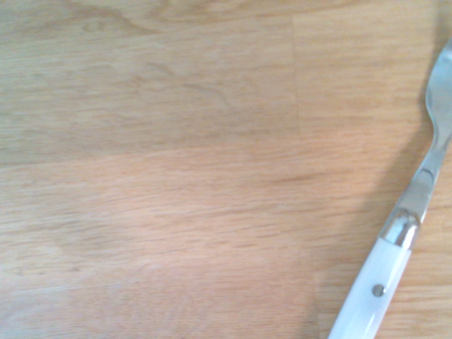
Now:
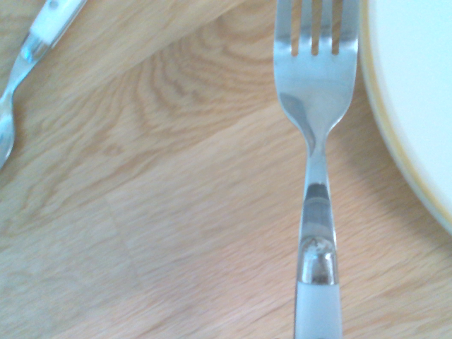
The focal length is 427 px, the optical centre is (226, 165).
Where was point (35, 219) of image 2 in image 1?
[199, 11]
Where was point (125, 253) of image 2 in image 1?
[292, 88]
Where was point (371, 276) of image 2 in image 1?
out of view
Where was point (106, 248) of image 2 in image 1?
[272, 74]
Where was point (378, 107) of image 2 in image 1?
out of view
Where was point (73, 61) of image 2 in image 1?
out of view
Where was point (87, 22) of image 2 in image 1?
out of view
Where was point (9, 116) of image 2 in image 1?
out of view
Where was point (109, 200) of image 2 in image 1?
[296, 20]
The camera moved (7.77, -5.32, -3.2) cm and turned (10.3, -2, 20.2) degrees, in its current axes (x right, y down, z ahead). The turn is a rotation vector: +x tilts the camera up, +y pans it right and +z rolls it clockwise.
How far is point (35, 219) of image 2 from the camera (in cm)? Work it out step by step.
In image 1: (199, 11)
Lens distortion: small
With the camera's turn undone = (199, 11) rotated by (-10.3, 2, -20.2) degrees = (178, 107)
Shift in x = 178 - 35 = 143 px
Pixels from centre = 178 - 226 = -48 px
Depth = (focal length · move right - pixels from centre · move ahead) / shift = (427 · 7.77 - (-48) · (-3.2)) / 143 = (3317.79 - 153.6) / 143 = 3164.19 / 143 = 22.1 cm
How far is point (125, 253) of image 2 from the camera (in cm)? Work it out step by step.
In image 1: (292, 88)
Lens distortion: small
With the camera's turn undone = (292, 88) rotated by (-10.3, 2, -20.2) degrees = (289, 144)
Shift in x = 289 - 125 = 164 px
Pixels from centre = 289 - 226 = 63 px
Depth = (focal length · move right - pixels from centre · move ahead) / shift = (427 · 7.77 - 63 · (-3.2)) / 164 = (3317.79 - (-201.6)) / 164 = 3519.39 / 164 = 21.5 cm
